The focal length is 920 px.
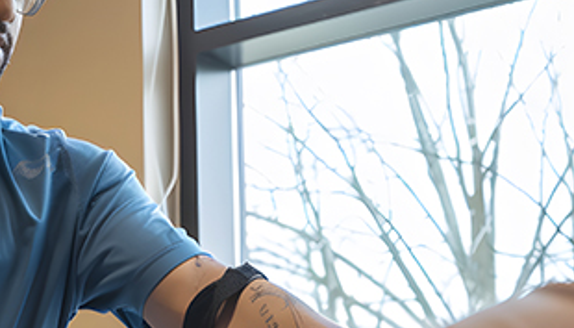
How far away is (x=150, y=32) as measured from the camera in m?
2.48

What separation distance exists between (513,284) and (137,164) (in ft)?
3.19

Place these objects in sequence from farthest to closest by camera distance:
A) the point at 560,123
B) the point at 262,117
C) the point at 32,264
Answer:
1. the point at 262,117
2. the point at 560,123
3. the point at 32,264

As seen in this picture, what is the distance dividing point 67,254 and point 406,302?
3.72 feet

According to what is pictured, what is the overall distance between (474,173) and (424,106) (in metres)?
0.20

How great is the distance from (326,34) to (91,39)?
0.66m

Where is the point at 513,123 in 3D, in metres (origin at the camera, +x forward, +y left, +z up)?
(2.15, -0.51, 0.09)

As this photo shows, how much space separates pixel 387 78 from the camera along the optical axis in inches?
91.5

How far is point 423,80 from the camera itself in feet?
7.46

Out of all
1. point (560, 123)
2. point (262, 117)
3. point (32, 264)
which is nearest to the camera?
point (32, 264)

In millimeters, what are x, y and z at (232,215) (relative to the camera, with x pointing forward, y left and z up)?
(2522, 150, -142)

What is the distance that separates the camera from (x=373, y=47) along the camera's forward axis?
2.37 meters

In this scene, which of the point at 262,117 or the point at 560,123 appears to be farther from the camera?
the point at 262,117

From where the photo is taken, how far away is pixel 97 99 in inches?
98.6

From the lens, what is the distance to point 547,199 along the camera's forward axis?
209 centimetres

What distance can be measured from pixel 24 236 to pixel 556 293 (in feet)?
3.28

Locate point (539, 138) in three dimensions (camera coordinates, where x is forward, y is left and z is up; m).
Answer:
(2.11, -0.56, 0.06)

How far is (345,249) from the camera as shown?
7.54ft

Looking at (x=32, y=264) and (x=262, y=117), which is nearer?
(x=32, y=264)

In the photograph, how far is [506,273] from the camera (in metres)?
2.11

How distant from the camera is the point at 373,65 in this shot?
7.73 feet

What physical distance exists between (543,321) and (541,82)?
1.85 m

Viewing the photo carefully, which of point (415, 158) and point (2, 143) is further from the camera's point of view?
point (415, 158)
